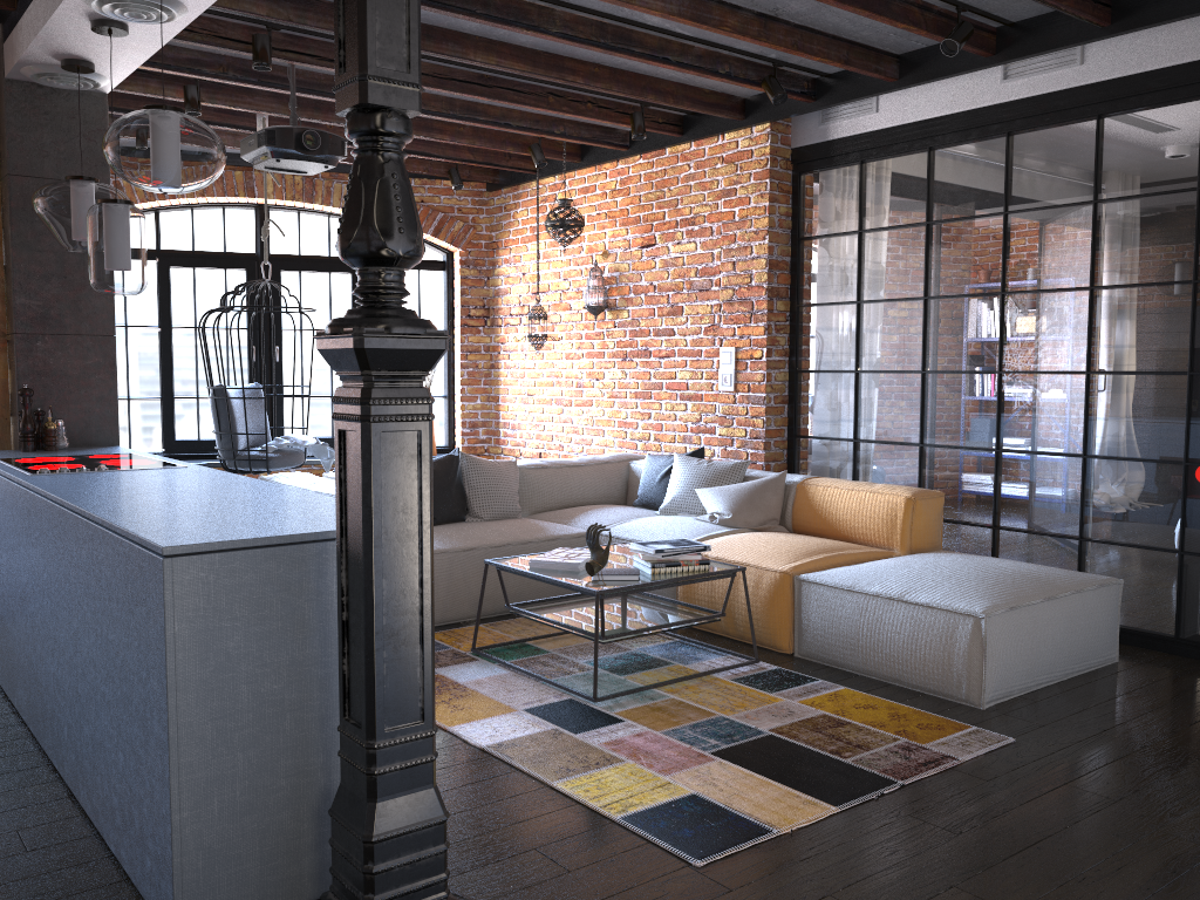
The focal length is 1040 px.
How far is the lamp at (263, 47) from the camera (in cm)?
463.3
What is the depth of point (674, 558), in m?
4.155
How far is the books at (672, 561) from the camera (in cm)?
414.6
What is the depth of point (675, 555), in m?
4.138
